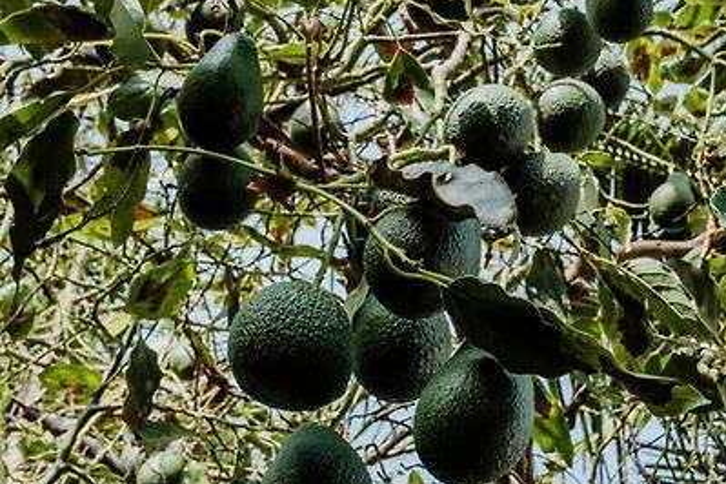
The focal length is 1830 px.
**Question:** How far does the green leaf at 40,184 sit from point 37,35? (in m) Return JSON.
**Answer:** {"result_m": 0.10}

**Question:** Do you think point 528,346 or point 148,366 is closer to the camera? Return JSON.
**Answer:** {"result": "point 528,346"}

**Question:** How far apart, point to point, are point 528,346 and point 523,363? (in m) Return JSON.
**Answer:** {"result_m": 0.01}

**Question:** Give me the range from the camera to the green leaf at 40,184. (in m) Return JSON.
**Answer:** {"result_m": 1.26}

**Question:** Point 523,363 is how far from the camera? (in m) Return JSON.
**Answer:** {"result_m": 1.10}

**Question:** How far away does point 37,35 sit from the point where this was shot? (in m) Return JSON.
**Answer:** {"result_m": 1.25}

